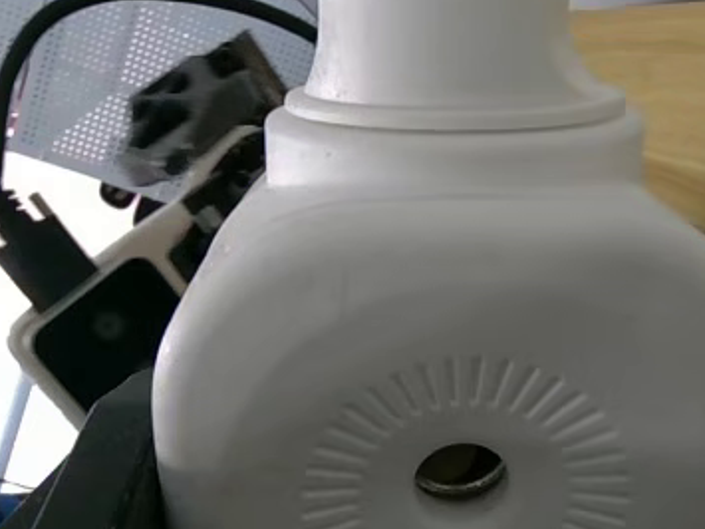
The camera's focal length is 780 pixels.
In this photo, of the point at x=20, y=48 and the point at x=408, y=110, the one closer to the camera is the point at x=408, y=110.
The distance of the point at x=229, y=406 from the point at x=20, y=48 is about 20.3 cm.
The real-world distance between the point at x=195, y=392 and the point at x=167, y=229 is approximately 15.7 cm.
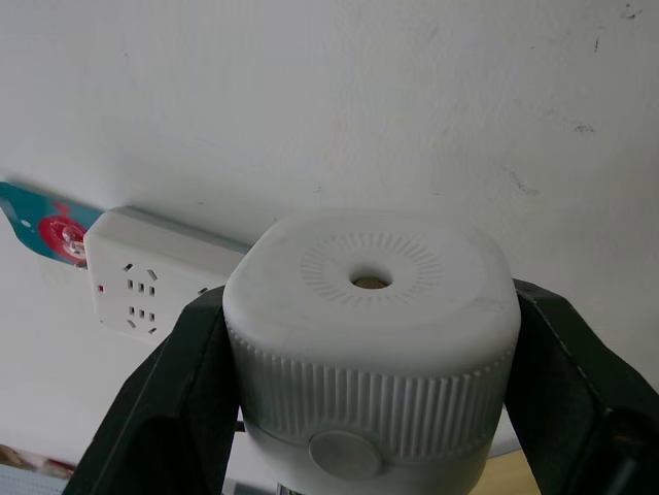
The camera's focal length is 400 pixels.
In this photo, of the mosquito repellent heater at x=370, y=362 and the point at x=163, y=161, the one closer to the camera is the mosquito repellent heater at x=370, y=362.
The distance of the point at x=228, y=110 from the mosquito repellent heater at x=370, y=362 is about 14.3 cm.
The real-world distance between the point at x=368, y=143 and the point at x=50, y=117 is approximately 15.6 cm.
